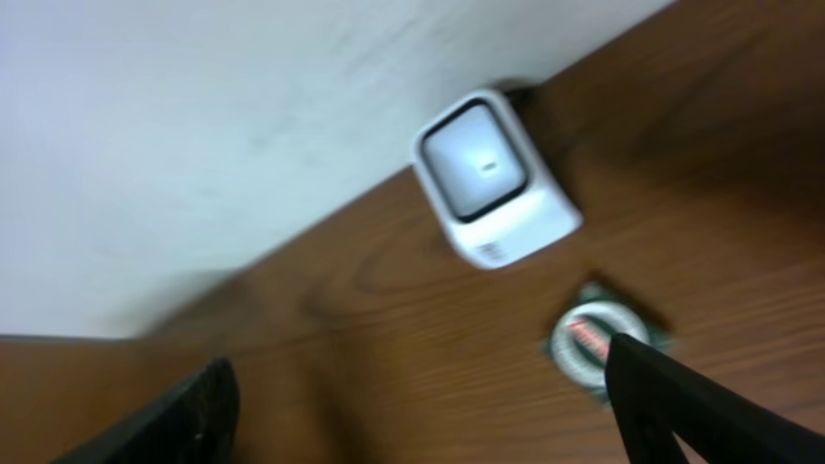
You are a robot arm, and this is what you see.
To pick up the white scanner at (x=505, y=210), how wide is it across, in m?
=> About 0.087 meters
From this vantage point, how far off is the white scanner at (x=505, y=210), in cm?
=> About 30.7 centimeters
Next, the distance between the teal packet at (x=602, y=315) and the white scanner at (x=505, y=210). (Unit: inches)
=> About 4.2 inches
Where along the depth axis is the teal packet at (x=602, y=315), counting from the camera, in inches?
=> About 12.2 inches
